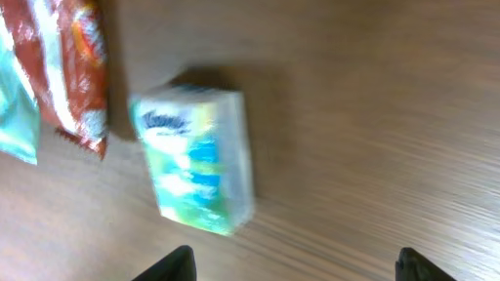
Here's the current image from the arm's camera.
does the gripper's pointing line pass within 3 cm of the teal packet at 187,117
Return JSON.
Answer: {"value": false}
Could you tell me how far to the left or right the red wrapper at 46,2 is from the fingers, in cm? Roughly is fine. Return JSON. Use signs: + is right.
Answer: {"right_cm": -12}
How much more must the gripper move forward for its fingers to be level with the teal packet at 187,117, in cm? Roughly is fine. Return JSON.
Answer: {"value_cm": 6}
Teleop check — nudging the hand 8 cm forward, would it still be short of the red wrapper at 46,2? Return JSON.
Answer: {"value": true}
